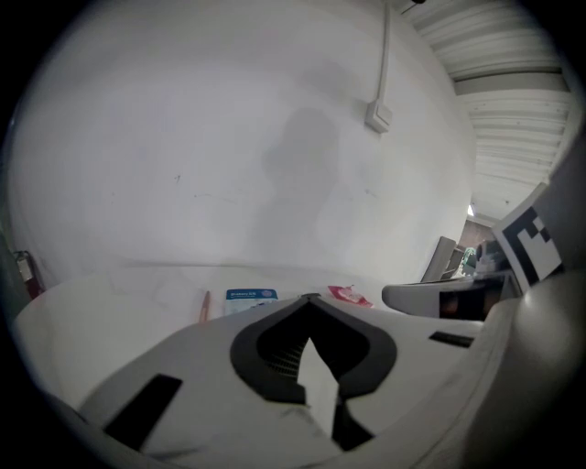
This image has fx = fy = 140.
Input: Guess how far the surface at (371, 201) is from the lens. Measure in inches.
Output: It's about 18.4in away.
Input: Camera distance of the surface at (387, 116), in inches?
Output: The camera is 13.4in from the surface at (387, 116).
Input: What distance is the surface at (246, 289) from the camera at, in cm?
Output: 30.0cm, roughly.
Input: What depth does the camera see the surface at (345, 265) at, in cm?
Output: It's 51.5cm away.
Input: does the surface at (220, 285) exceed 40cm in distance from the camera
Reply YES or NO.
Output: NO.
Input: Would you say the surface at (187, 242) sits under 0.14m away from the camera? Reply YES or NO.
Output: NO.
